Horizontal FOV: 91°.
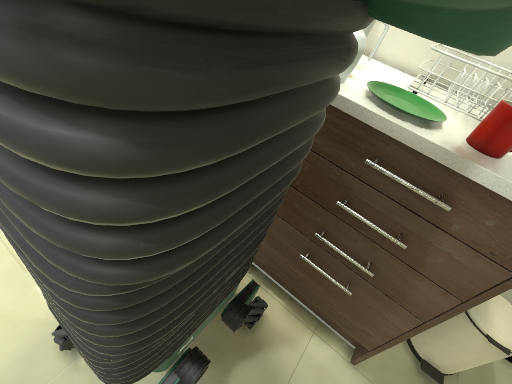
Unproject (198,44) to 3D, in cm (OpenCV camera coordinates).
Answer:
(-2.5, -6.4, 10.9)

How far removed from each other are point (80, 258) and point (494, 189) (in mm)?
658

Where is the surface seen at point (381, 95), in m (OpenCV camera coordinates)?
(0.314, -0.241, 0.630)

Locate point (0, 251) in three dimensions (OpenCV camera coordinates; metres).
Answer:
(-1.005, 0.234, 0.991)

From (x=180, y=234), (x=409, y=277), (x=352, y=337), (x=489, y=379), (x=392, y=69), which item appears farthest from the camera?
(x=489, y=379)

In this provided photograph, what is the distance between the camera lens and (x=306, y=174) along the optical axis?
0.76m

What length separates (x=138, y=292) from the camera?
0.26m

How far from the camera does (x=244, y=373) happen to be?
3.003 feet

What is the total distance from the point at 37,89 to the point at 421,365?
1.47 m

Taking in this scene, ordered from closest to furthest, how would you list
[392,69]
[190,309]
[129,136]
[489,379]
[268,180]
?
[129,136], [268,180], [190,309], [392,69], [489,379]

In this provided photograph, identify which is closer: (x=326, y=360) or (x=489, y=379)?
(x=326, y=360)

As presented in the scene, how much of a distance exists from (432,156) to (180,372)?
2.578 feet

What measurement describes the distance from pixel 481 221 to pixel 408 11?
0.57m

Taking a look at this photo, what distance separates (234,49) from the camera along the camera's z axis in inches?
4.75

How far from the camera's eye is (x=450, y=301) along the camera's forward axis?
2.204ft

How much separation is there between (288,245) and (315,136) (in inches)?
17.20

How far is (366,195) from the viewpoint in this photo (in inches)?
26.72

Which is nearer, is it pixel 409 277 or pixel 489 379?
pixel 409 277

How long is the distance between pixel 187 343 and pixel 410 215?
68.0 cm

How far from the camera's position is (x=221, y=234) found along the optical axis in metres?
0.24

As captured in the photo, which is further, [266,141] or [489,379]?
[489,379]

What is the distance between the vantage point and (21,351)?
31.53 inches

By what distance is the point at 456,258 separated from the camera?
24.21 inches
